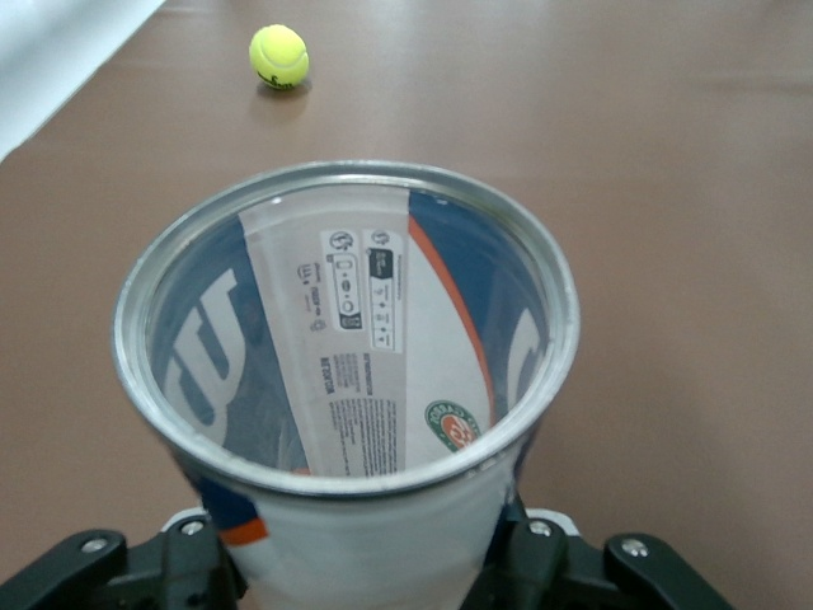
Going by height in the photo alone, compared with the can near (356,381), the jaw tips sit lower.
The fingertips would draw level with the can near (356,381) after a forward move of 0.5 centimeters.
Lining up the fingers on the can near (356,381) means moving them 0.8 centimeters to the left and 3.8 centimeters up.
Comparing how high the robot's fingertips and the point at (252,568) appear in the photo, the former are higher.
